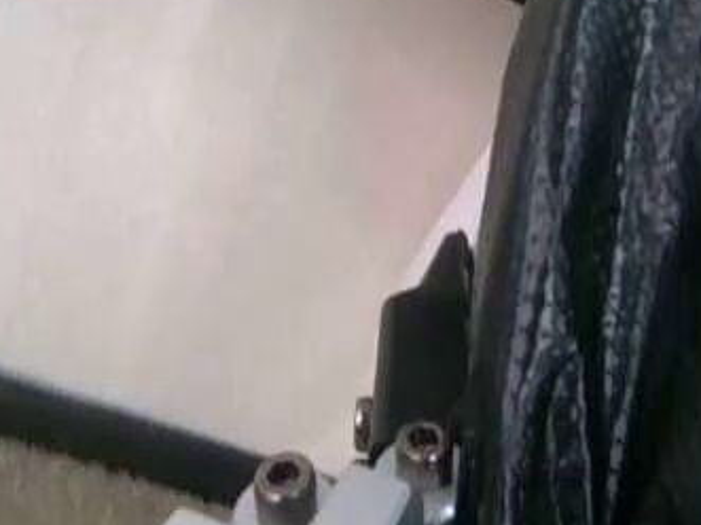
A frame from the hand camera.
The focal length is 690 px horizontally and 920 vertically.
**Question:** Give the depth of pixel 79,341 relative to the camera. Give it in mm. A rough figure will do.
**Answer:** Approx. 471 millimetres.

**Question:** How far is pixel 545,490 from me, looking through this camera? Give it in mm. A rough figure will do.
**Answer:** Approx. 80 millimetres.

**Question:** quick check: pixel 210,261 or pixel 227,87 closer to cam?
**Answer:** Pixel 227,87.

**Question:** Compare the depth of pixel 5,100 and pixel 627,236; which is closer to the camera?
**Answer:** Pixel 627,236.

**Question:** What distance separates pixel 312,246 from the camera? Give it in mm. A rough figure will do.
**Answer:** Approx. 435 millimetres.

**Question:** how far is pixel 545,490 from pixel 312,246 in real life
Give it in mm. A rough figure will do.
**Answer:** Approx. 359 millimetres.

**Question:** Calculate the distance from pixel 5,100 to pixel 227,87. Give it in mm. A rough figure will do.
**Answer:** Approx. 111 millimetres.

